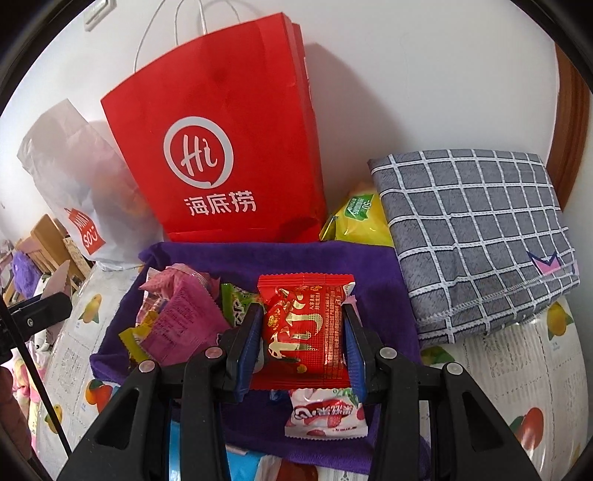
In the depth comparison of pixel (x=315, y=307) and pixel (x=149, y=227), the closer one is pixel (x=315, y=307).
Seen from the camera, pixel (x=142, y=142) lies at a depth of 18.7 cm.
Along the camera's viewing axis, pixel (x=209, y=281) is 23.9 cm out.
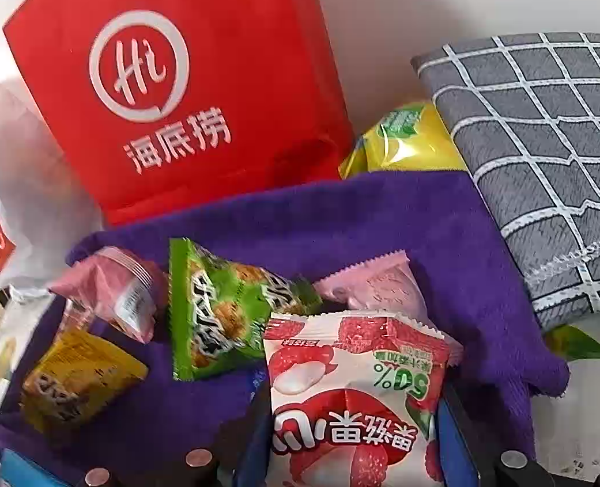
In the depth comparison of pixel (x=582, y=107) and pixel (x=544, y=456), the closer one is pixel (x=544, y=456).
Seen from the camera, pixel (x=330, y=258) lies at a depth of 21.9 cm.
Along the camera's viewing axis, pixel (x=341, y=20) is 27.4 cm out.
